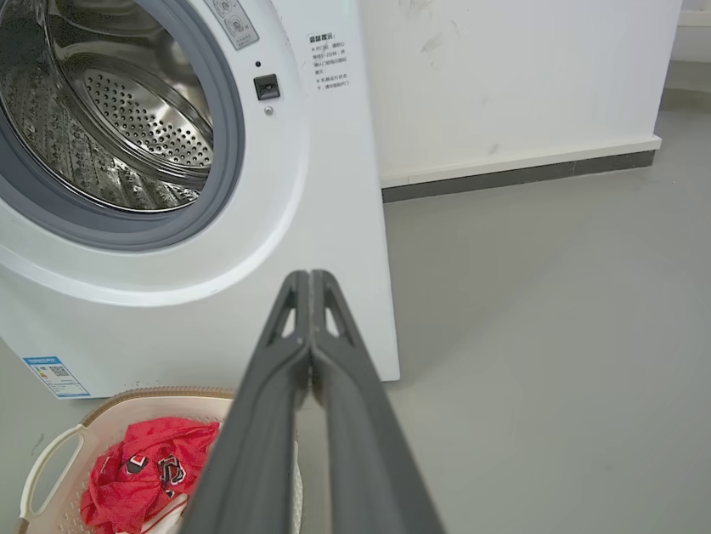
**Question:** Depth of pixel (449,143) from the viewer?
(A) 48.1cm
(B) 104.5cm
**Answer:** B

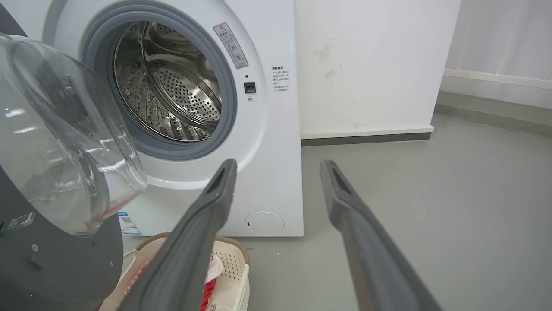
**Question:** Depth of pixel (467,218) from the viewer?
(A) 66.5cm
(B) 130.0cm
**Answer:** A

